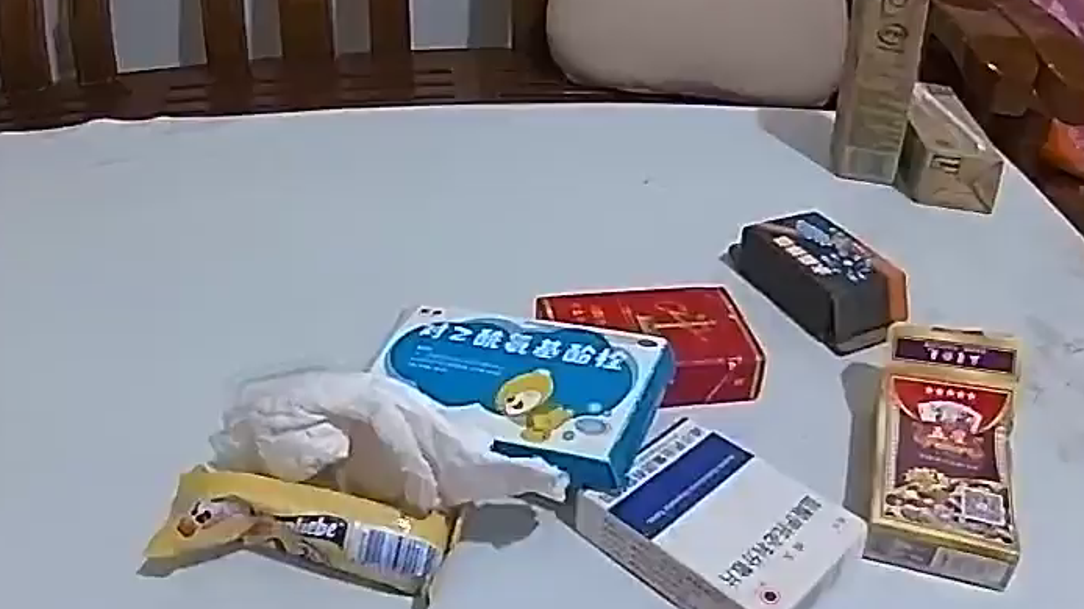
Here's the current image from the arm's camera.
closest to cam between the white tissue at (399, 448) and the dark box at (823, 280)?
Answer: The white tissue is closer.
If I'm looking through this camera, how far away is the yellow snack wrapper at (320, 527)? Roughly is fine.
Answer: Looks like 30 cm.
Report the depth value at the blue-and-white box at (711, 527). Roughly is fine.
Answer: About 30 cm.
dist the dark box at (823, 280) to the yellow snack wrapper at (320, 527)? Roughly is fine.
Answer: Somewhere around 26 cm.
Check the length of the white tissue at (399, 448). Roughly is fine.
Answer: Estimated 11 cm.
